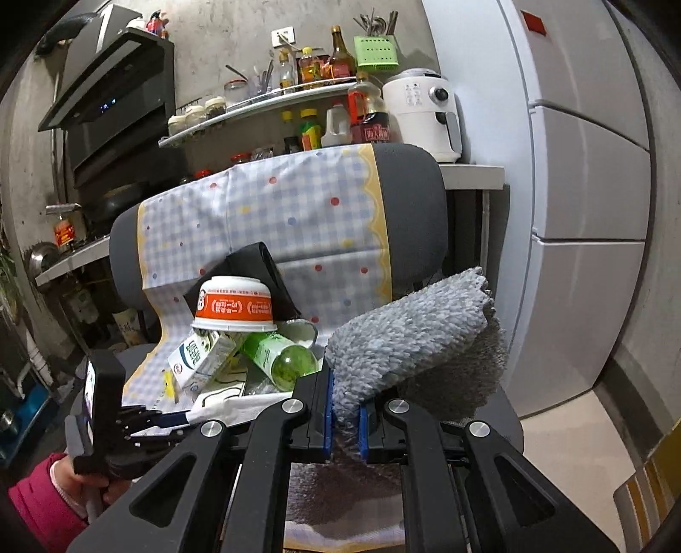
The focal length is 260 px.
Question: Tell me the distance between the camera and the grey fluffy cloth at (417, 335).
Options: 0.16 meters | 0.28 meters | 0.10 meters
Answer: 0.10 meters

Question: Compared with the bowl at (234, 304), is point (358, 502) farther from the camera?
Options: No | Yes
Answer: No

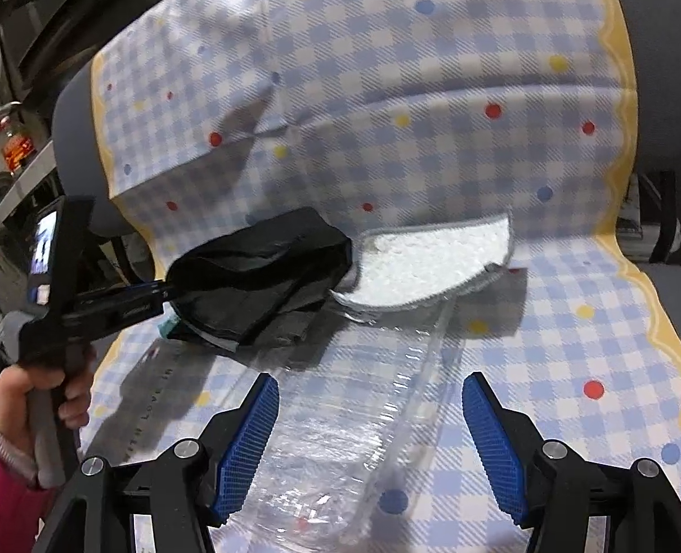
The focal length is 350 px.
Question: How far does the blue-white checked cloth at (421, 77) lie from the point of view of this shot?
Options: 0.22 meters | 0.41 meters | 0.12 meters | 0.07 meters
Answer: 0.22 meters

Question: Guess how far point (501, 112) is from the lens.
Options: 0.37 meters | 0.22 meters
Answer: 0.22 meters

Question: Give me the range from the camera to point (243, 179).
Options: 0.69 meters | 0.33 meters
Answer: 0.33 meters

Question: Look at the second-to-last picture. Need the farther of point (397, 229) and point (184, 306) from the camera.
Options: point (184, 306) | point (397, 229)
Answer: point (184, 306)

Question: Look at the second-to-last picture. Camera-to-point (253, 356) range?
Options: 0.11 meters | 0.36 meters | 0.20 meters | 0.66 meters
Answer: 0.36 meters

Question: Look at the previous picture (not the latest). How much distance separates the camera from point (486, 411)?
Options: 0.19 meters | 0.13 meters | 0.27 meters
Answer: 0.27 meters

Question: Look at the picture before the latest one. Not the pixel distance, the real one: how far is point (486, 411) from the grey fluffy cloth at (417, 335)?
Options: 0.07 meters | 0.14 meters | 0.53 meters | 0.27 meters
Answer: 0.27 meters

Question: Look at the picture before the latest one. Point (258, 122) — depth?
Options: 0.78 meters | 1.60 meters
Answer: 0.78 meters

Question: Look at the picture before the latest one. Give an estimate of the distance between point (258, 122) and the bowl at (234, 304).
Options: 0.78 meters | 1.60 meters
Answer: 0.78 meters

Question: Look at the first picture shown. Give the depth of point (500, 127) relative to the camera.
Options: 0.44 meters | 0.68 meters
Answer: 0.44 meters

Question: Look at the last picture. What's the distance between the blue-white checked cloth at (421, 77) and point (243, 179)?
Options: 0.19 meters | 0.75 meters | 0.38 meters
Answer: 0.19 meters

